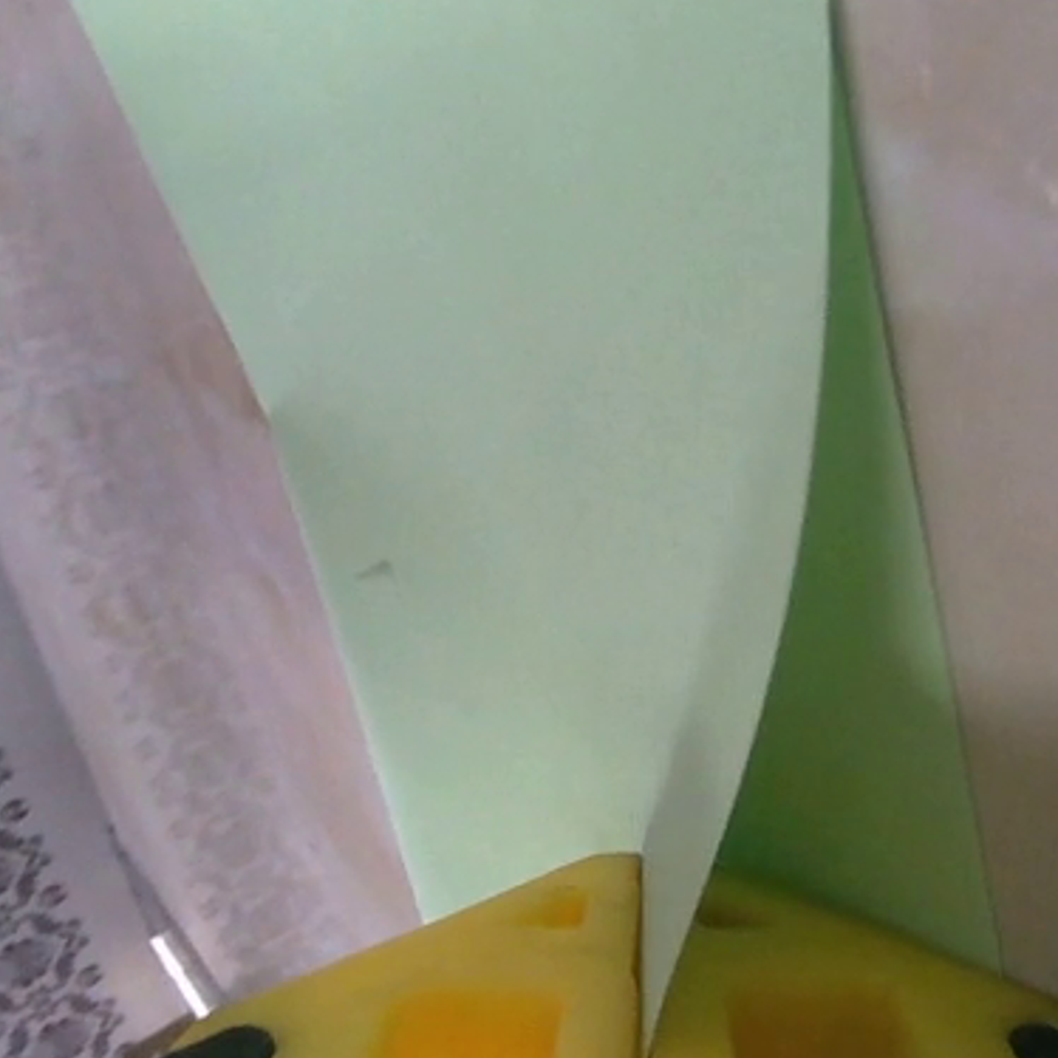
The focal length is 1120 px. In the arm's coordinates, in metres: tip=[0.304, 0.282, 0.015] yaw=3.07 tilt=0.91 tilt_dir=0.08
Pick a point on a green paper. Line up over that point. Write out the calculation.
Green paper: pixel (855, 818)
Spot straight below the gripper: (691, 881)
Error right in the image ≈ 0.015 m
Error up in the image ≈ 0.022 m
Image right, in the arm's axes = (cos(yaw), sin(yaw)) = (cos(3.07), sin(3.07)) = (-0.997, 0.072)
Image up, in the arm's axes = (-sin(yaw), cos(yaw)) = (-0.072, -0.997)
Move = error right × image right + error up × image up = 0.015 × (-0.997, 0.072) + 0.022 × (-0.072, -0.997) = (-0.017, -0.021) m
New position = tip + move = (0.304, 0.282) + (-0.017, -0.021) = (0.287, 0.261) m
Length of the move = √((-0.017)² + (-0.021)²) = 0.027 m
Lined up to begin with (within 0.02 m)? 0.027 ≥ 0.02, so no
